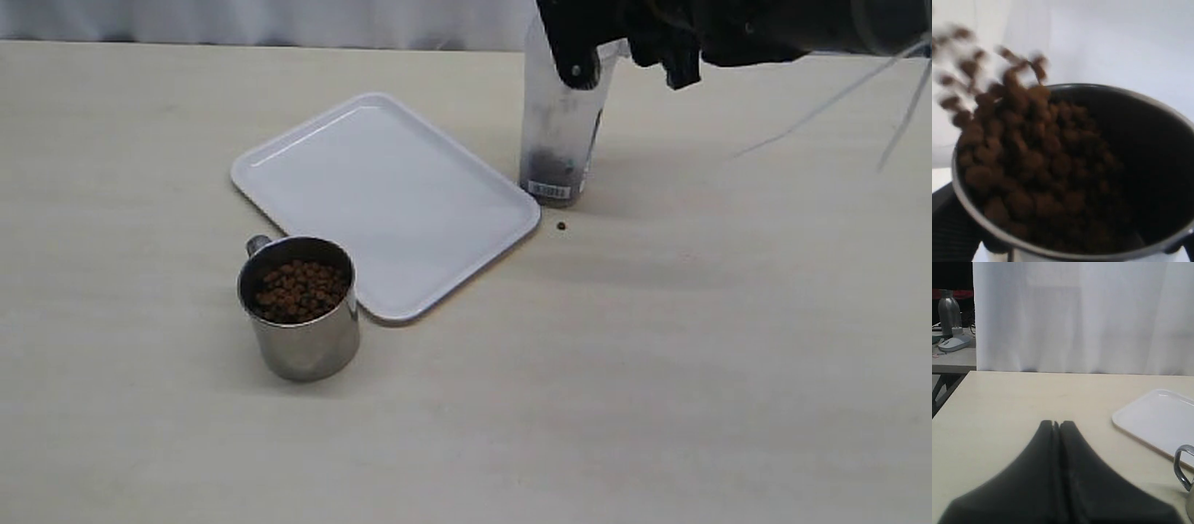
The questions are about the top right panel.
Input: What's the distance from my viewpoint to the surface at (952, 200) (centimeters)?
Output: About 8.2 cm
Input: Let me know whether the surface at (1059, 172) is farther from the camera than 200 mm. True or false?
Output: False
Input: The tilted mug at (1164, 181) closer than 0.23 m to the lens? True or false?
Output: True
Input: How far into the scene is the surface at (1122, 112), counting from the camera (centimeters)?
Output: About 11.9 cm
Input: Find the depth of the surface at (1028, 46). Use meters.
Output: About 0.364 m
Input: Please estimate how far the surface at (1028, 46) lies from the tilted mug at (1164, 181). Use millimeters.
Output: About 302 mm
